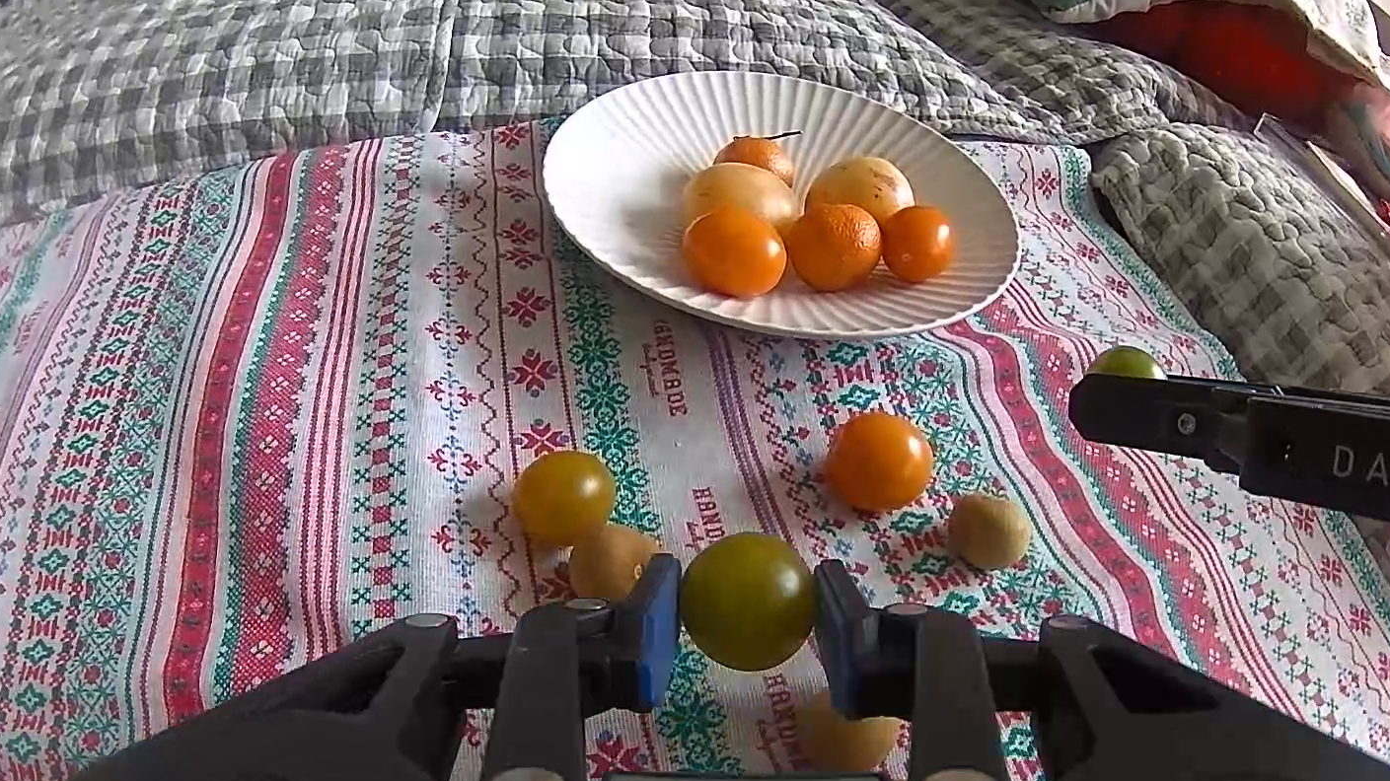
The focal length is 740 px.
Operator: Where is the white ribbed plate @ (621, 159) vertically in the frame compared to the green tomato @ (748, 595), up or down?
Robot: up
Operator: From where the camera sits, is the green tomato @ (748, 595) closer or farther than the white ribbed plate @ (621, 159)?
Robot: closer
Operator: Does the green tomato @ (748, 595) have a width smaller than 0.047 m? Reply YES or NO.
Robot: YES
